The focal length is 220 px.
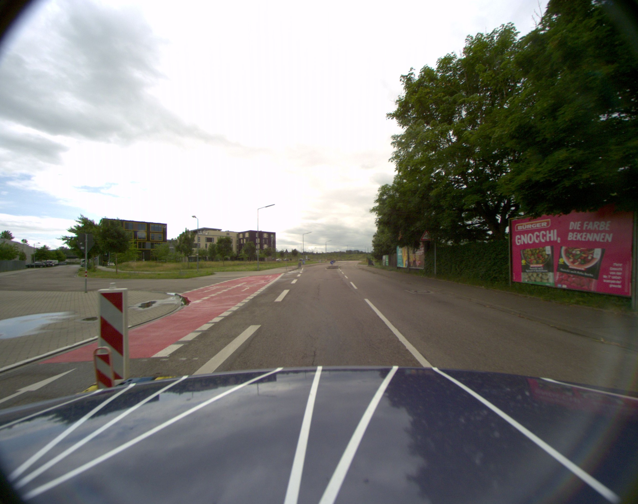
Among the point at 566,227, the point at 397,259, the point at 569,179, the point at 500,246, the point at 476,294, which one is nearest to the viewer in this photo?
the point at 569,179

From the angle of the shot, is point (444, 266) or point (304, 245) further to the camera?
point (304, 245)

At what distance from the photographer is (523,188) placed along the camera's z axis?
18.7 ft

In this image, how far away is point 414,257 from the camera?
20.0 meters

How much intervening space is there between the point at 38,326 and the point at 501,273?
1664 cm

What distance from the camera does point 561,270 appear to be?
7460 mm

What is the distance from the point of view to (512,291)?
9.07m

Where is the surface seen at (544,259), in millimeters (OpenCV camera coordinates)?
(8038, 162, 8031)

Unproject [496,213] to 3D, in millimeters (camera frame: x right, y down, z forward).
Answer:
(10176, -2383, 12924)

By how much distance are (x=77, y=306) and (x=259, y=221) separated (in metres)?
22.1

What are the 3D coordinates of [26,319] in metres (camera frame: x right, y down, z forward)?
(-9.35, 2.05, 7.13)

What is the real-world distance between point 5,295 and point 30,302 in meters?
4.44

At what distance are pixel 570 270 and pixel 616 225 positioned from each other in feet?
5.60

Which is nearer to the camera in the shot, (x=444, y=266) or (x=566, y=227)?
(x=566, y=227)

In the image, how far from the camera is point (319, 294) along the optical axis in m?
10.2

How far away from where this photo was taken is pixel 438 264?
15.4 meters

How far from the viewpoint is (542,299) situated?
25.4 ft

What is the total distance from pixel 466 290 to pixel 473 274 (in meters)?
1.76

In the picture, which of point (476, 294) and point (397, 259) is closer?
point (476, 294)

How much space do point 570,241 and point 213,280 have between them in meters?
20.7

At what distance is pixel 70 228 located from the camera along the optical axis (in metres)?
36.4

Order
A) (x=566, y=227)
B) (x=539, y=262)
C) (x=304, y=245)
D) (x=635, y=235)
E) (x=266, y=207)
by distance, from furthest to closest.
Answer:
(x=304, y=245), (x=266, y=207), (x=539, y=262), (x=566, y=227), (x=635, y=235)

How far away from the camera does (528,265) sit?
8.62 m
